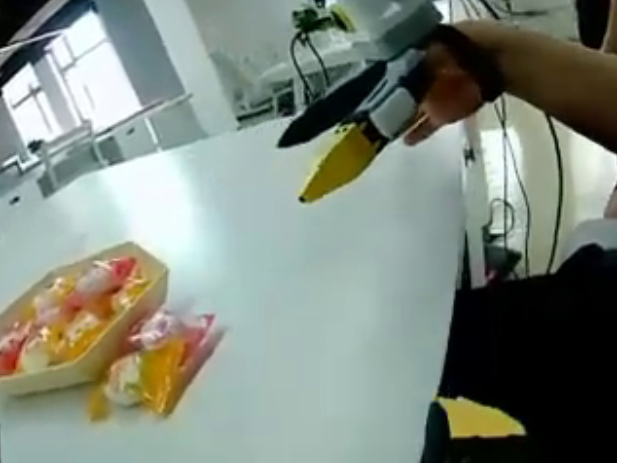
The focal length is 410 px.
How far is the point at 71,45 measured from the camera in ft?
14.31

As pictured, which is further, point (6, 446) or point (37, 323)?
point (37, 323)

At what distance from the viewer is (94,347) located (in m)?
0.24

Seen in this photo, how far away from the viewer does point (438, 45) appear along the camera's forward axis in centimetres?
27.7

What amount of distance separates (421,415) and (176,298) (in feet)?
0.77

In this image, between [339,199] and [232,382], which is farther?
[339,199]

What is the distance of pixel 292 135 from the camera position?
1.262 ft

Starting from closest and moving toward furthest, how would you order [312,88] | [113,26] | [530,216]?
[530,216]
[312,88]
[113,26]

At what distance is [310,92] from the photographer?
7.582 feet

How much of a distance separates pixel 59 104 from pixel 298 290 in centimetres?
575.3

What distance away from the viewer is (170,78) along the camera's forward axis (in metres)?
3.79

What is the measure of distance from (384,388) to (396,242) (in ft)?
0.45

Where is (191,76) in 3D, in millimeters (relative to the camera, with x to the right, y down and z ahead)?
(-1156, -1596, 3880)

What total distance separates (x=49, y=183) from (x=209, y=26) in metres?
3.23

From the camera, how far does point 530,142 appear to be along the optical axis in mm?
2015

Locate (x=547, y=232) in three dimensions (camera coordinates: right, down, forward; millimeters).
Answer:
(930, 19, 1380)

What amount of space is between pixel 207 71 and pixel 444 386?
14.520ft

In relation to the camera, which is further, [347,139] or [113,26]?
[113,26]

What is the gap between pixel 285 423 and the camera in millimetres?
194

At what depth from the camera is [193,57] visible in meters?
3.93

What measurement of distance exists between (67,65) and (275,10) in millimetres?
2885

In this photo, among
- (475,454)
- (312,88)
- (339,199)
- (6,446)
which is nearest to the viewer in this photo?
(475,454)

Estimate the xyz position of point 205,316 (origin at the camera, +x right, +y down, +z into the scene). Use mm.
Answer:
(-71, 60, 278)
